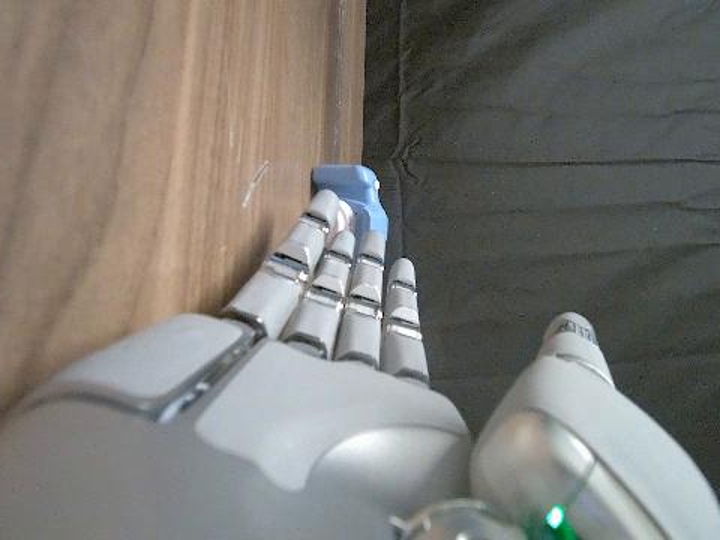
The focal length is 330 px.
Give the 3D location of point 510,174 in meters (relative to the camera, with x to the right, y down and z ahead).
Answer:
(0.352, -0.203, 0.737)

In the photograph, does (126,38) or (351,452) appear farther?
(126,38)

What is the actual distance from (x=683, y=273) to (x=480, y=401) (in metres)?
0.52

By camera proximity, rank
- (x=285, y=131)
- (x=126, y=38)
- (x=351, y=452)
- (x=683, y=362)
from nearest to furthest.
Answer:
(x=351, y=452) < (x=126, y=38) < (x=285, y=131) < (x=683, y=362)

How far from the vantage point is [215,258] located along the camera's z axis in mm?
142

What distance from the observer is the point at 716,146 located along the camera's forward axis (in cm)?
67.5

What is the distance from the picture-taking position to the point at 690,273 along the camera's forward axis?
64.9cm

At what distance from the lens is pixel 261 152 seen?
0.617 feet

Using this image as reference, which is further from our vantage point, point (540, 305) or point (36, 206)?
point (540, 305)

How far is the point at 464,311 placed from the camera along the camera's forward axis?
714 mm

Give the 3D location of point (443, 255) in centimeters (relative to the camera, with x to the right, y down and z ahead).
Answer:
(19.3, -2.9, 73.8)

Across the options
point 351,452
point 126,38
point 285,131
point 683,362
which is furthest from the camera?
point 683,362

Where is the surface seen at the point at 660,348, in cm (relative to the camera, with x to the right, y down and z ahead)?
(65.5, 15.8, 63.9)

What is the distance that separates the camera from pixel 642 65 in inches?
28.62

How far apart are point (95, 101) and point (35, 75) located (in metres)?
0.01

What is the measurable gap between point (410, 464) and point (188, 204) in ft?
0.35

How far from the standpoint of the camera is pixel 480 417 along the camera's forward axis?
682mm

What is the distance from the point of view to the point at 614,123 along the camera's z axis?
2.356 feet

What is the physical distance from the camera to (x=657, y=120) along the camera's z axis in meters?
0.70

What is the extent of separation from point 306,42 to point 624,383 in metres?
0.81

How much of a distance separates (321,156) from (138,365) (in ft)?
0.98

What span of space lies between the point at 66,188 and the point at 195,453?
63mm

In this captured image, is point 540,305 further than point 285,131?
Yes
